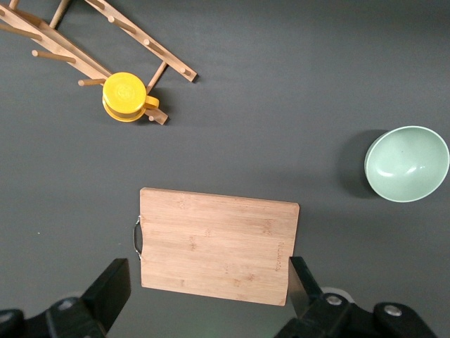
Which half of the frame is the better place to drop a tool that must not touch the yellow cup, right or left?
right
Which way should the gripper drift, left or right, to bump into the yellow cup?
left
